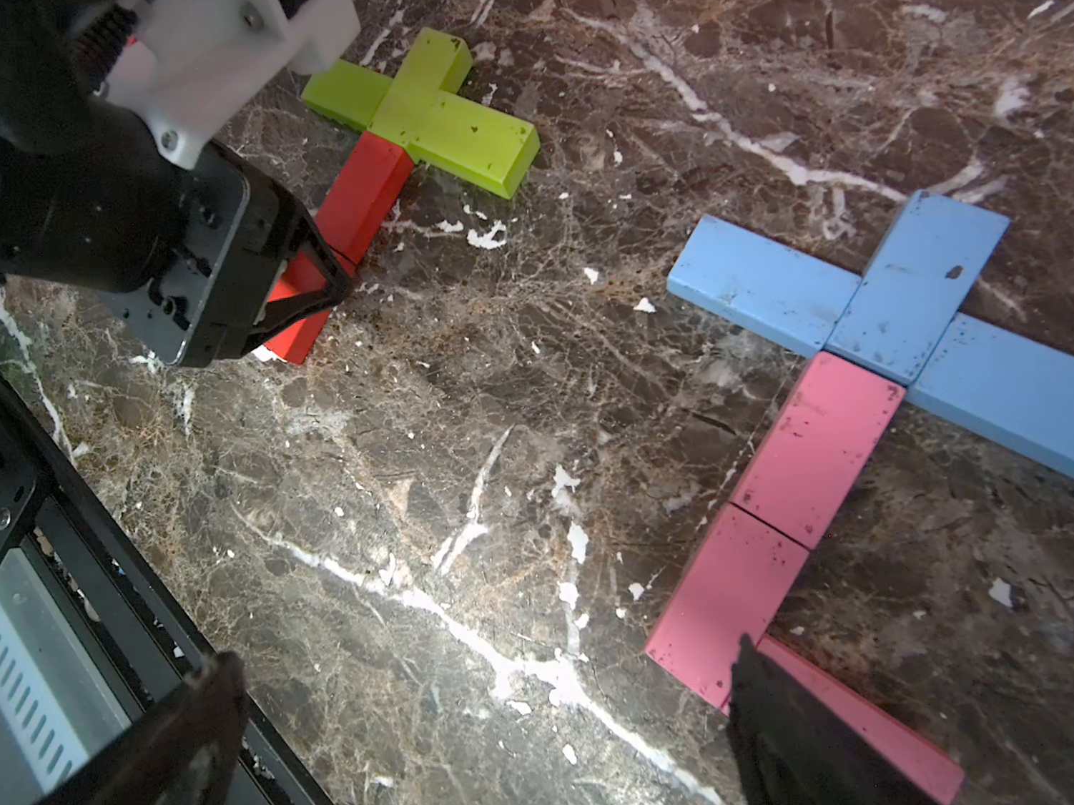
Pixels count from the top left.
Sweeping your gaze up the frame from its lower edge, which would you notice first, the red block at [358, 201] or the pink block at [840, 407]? the pink block
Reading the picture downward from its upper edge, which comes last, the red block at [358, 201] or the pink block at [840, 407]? the pink block
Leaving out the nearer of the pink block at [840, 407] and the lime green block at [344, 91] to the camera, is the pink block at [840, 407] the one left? no
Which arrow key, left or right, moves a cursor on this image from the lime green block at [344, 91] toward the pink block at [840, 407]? right
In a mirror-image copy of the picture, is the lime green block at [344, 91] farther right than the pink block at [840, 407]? yes
